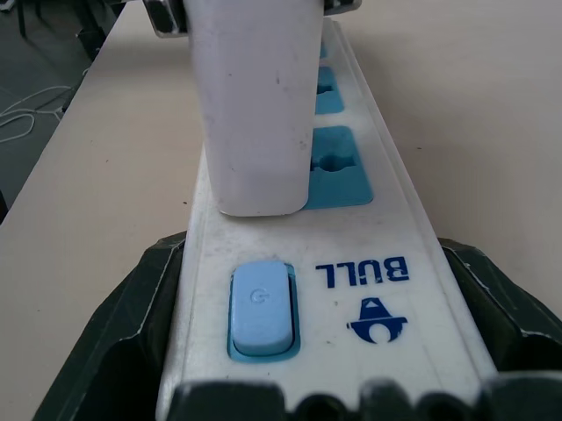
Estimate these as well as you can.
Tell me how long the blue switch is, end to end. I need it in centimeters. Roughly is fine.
2cm
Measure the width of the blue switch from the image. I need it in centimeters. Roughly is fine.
1cm
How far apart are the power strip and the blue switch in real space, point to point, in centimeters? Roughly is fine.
3cm
